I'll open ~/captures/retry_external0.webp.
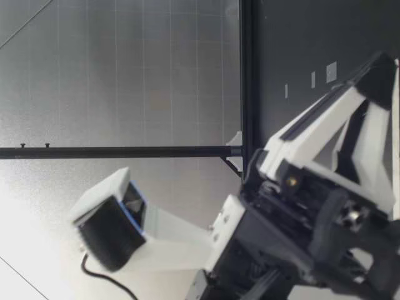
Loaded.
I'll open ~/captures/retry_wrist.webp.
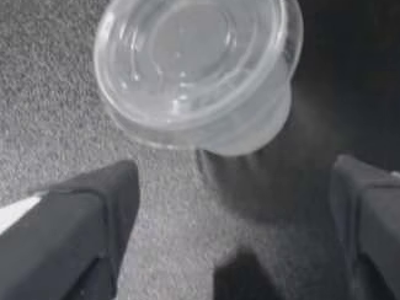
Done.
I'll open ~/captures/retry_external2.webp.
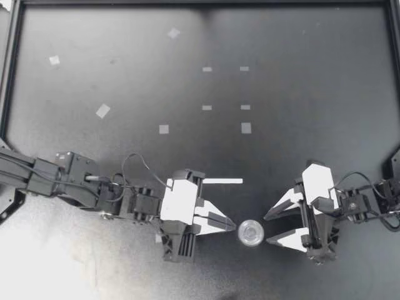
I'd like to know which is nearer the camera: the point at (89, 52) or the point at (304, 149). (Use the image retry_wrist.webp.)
the point at (304, 149)
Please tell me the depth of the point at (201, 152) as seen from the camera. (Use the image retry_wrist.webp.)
18.9cm
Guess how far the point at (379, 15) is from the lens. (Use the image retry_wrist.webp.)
18.7cm
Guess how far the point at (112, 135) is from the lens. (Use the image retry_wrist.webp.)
20.0cm
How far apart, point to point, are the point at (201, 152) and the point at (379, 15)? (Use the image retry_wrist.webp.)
5.4cm
